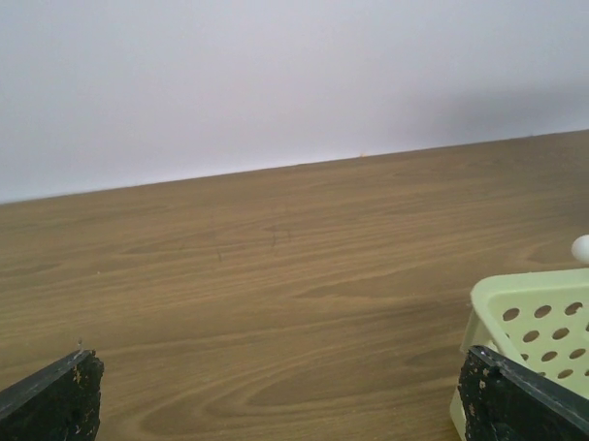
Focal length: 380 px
Question: Horizontally in the image, which side of the gripper is the basket at [529, 317] on?
Answer: right

Question: To get to the white ball at [581, 244], does the basket at [529, 317] need to travel up or down in the frame?
Answer: up

Question: From the camera's view, does the gripper sit left or right of the white ball at [581, 244]?
Answer: left

Question: In the direction the gripper is pointing, would moving 5 centimeters take the fingertips beyond the basket at [529, 317]?
Answer: Nope.

